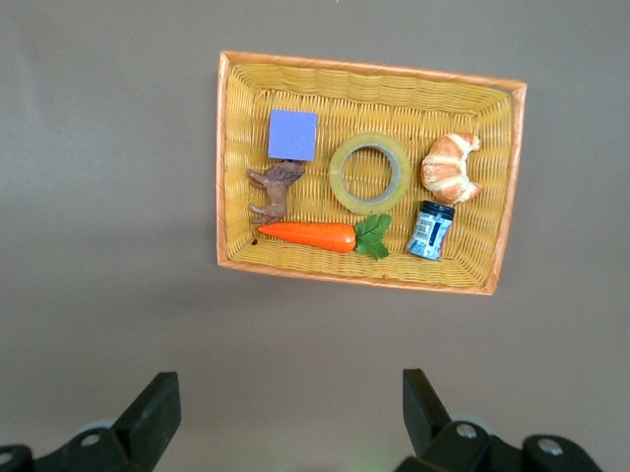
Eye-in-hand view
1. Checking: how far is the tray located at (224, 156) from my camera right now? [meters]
0.501 m
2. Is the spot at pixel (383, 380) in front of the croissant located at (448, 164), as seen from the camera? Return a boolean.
false
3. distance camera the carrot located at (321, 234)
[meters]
0.553 m
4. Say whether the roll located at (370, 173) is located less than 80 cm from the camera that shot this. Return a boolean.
true
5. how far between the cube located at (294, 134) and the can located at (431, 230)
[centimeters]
23.0 cm
